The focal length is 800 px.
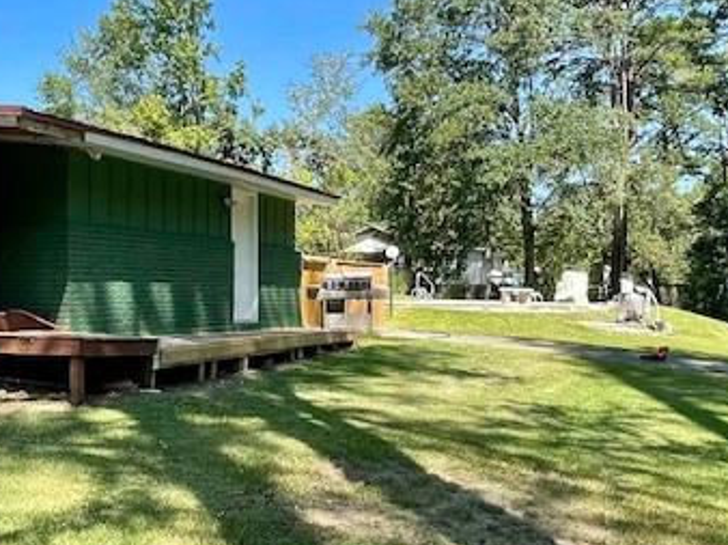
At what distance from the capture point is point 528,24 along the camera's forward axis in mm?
26446

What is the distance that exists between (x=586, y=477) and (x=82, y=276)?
507 centimetres

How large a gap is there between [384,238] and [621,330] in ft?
40.5

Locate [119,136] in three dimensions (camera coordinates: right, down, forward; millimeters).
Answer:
(-2373, -1322, 7515)

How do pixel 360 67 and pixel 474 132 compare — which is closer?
pixel 474 132

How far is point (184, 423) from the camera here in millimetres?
6150

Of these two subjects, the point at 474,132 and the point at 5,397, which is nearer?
the point at 5,397

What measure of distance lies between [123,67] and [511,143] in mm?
15831

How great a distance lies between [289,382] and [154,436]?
3151 mm

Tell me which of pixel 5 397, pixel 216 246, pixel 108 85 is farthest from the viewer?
pixel 108 85

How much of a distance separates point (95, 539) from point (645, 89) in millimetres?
29852

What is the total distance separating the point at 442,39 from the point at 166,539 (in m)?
26.7

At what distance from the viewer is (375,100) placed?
34250mm

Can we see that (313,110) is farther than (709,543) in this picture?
Yes

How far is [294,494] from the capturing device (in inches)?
177

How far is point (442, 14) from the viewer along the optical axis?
28.4 metres

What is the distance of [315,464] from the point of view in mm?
5191

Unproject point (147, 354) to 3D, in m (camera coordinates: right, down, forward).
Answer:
(-2.08, 0.78, 7.46)

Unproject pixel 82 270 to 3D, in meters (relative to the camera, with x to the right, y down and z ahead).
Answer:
(-2.86, -0.02, 7.84)

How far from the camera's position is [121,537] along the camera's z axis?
3593mm

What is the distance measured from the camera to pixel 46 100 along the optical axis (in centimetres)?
3339

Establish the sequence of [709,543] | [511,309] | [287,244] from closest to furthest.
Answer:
1. [709,543]
2. [287,244]
3. [511,309]

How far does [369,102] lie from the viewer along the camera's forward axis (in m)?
35.3
